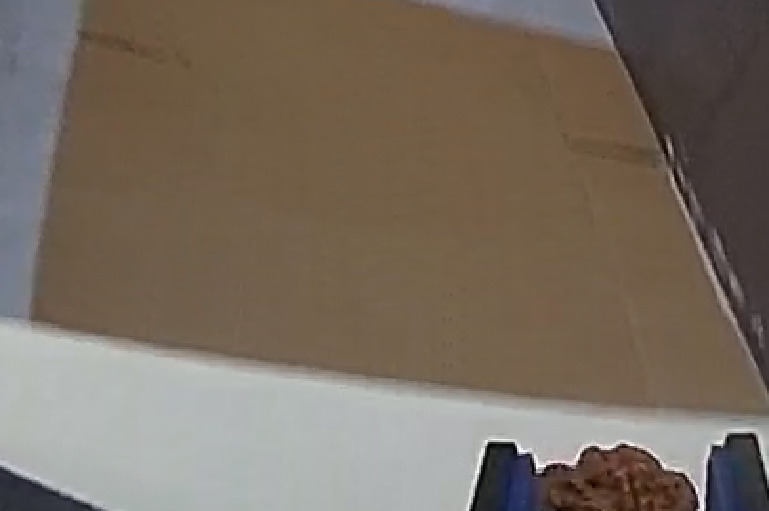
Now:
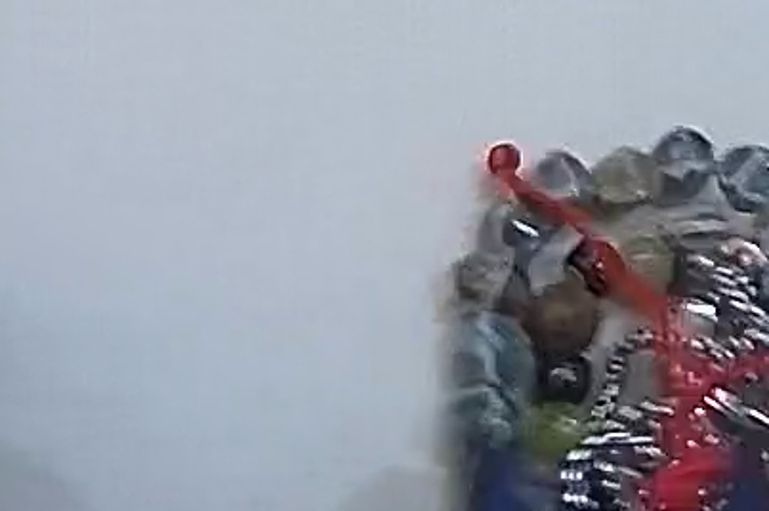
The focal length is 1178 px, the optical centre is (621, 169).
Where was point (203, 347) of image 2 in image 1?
out of view
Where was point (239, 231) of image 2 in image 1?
out of view
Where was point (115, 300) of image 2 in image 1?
out of view
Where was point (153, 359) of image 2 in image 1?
out of view
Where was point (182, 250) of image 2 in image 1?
out of view
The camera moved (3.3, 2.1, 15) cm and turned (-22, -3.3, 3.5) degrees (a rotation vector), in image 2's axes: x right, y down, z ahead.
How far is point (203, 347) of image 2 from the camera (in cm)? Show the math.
In image 1: out of view, so can't triangulate
Depth: about 13.7 cm
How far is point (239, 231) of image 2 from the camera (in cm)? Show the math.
In image 1: out of view, so can't triangulate
Depth: about 14.7 cm
